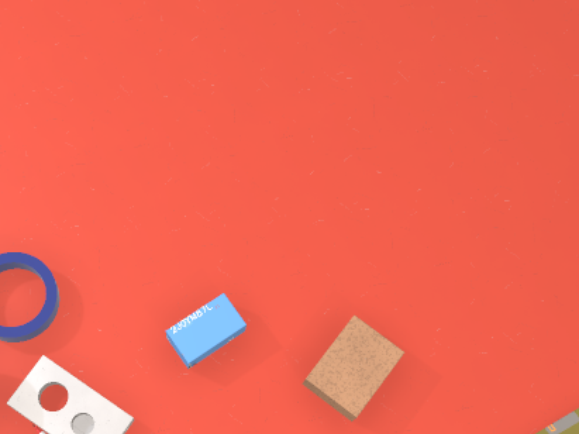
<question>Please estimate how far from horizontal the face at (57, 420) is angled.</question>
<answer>0°</answer>
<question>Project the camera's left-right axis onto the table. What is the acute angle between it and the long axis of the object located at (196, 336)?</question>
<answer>36°</answer>
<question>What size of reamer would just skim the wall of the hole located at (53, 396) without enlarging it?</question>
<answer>33mm</answer>
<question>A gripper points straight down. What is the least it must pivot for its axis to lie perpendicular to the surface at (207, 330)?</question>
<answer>0°</answer>
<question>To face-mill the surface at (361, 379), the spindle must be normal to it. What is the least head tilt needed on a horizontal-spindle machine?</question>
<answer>90°</answer>
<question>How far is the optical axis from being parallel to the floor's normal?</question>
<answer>21°</answer>
